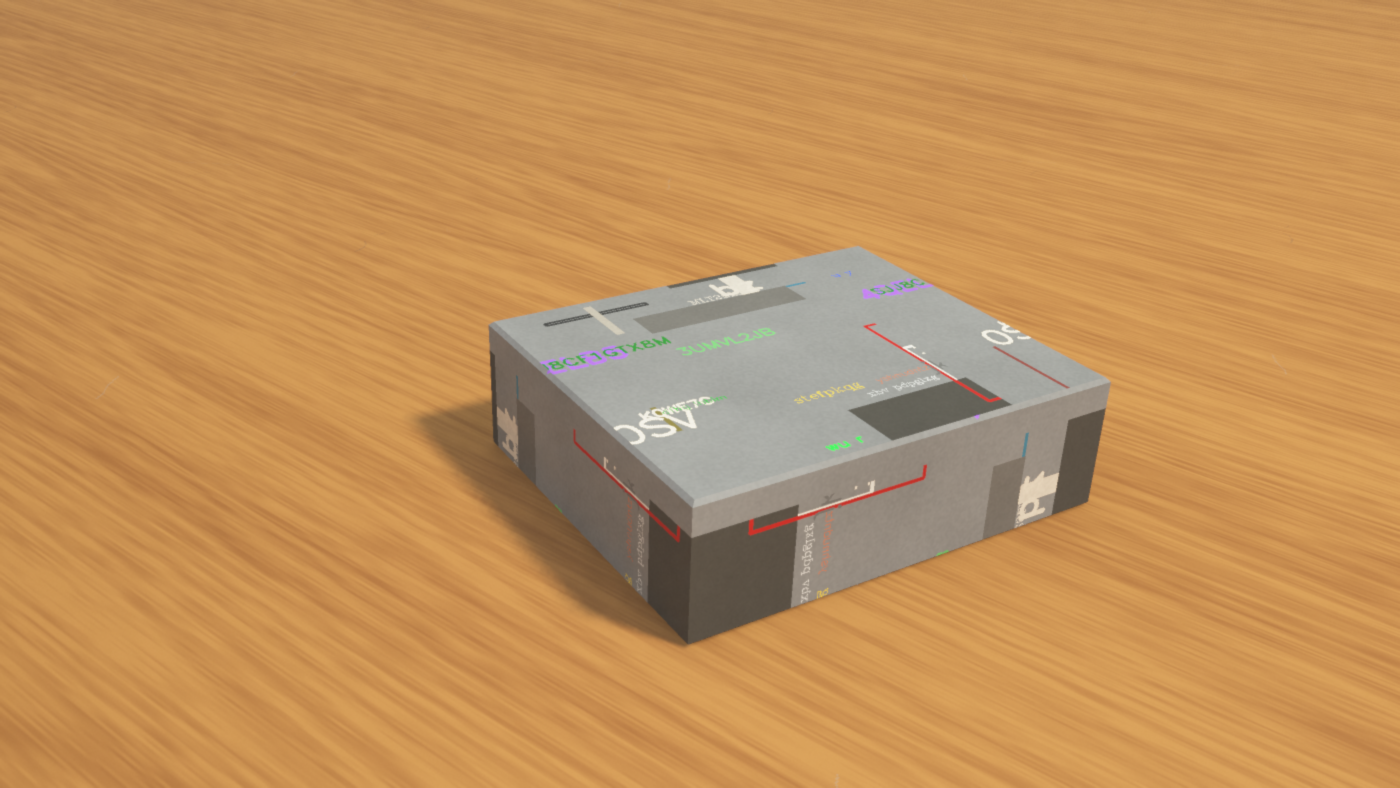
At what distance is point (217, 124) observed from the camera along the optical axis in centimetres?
45.7

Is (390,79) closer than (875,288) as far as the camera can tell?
No

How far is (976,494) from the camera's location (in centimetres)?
24.0

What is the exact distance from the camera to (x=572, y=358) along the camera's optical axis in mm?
246

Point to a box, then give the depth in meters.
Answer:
(788, 430), 0.225 meters

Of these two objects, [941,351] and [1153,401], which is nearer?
[941,351]

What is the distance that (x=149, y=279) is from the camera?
340mm

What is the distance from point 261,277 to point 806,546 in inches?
7.25

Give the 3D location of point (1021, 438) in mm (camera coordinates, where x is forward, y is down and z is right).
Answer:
(240, 8, 56)

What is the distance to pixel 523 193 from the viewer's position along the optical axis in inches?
15.97

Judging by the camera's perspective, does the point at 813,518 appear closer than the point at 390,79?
Yes

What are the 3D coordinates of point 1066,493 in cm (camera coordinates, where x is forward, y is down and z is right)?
(25.4, 1.8, 6.8)

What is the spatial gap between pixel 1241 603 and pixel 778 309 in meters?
0.100

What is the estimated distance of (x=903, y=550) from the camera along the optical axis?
0.772ft

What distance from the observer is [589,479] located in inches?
9.25

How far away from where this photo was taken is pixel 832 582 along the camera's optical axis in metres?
0.229

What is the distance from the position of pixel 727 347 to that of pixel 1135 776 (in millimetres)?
103
